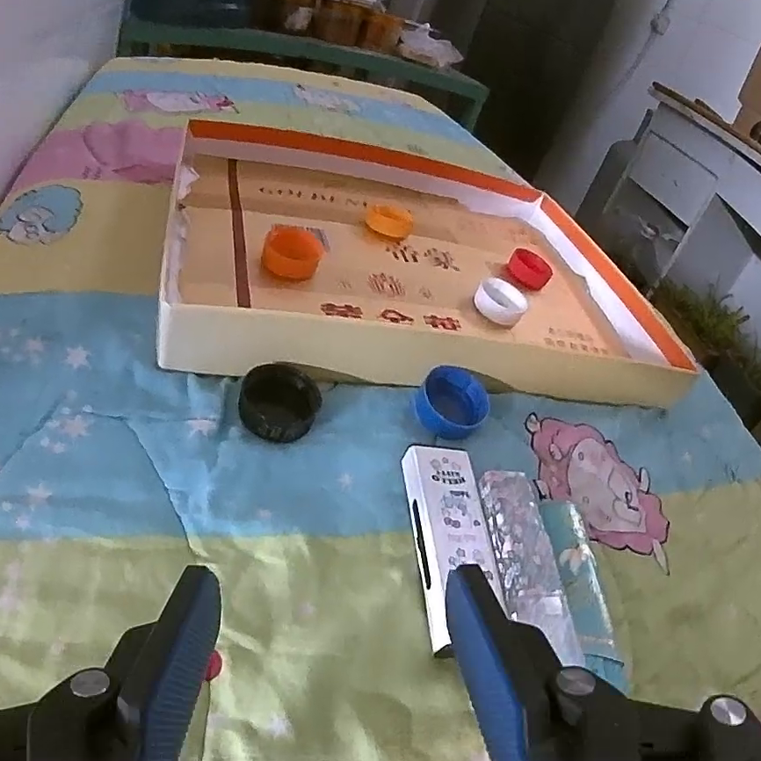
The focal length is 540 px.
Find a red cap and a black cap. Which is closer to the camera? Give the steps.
Red cap: at (530, 269), depth ≈ 32.7 cm
Black cap: at (281, 400), depth ≈ 20.2 cm
Comparison: 20.2 < 32.7
Answer: black cap
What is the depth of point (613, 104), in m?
1.80
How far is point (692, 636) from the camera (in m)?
0.18
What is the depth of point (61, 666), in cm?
12.3
